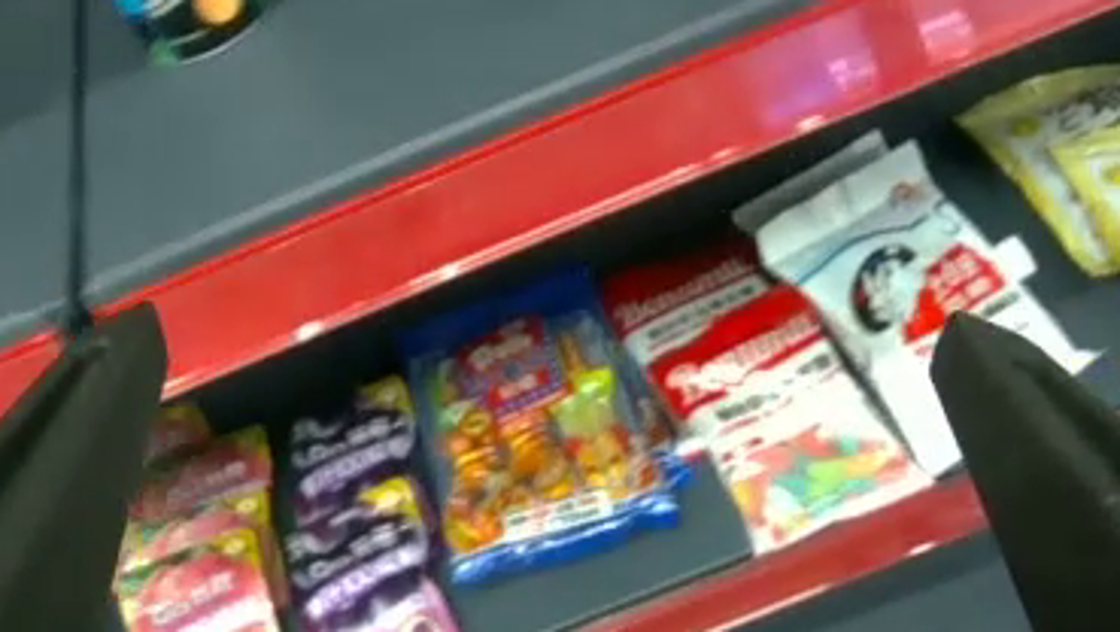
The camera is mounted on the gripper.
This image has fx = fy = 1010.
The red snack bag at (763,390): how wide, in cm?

10.8 centimeters.

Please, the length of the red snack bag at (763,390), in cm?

16.6 centimeters.

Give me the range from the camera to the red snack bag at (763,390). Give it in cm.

69.9 centimeters.

